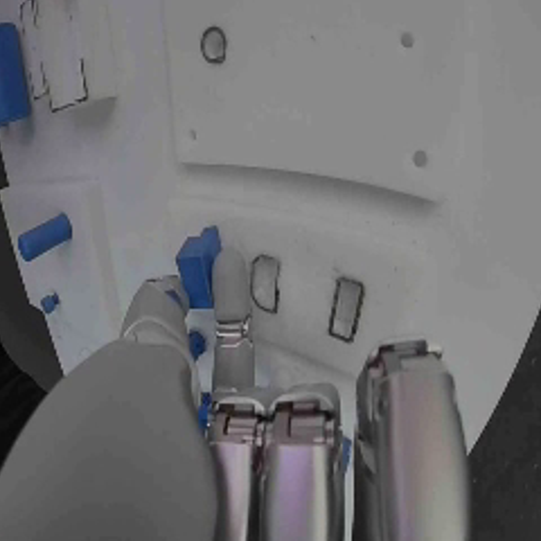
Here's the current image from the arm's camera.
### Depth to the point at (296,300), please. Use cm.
It's 13.9 centimeters away.

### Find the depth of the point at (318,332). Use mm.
It's 139 millimeters away.

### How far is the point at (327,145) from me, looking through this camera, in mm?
113 millimeters from the camera.

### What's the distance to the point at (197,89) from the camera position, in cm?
Roughly 12.5 centimeters from the viewpoint.

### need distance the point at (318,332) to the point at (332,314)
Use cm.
1.1 centimeters or so.

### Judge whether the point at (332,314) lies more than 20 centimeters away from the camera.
no

